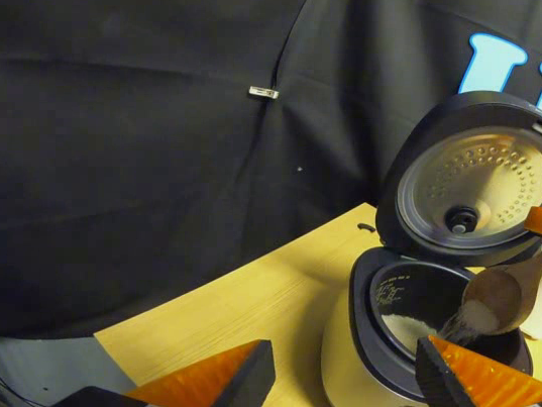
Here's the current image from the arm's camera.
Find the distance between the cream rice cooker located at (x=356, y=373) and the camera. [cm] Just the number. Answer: 24.5
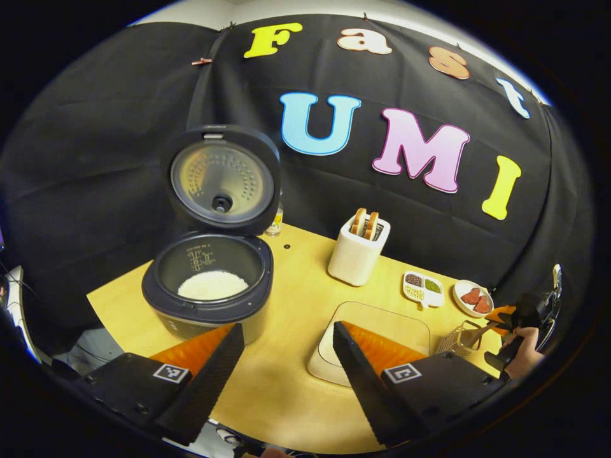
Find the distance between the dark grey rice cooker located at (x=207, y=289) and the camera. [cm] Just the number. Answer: 37.1
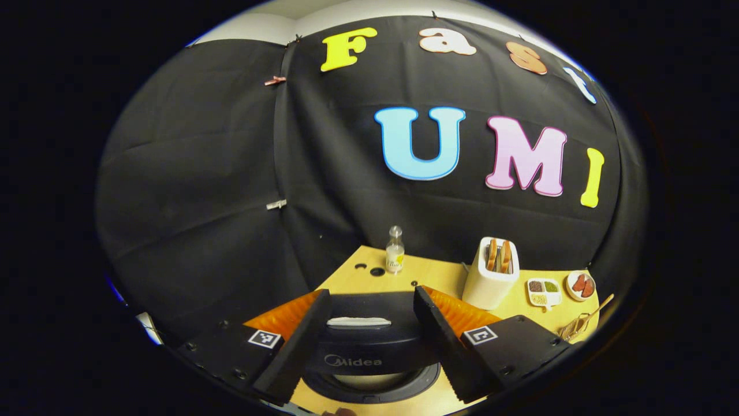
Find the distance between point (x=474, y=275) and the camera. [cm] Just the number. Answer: 43.1
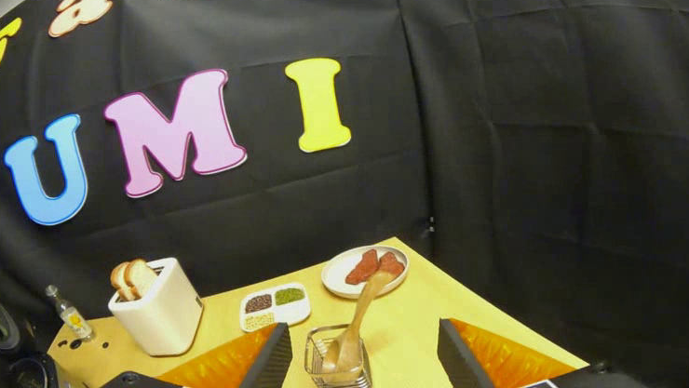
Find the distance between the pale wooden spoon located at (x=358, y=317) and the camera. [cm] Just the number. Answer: 35.6
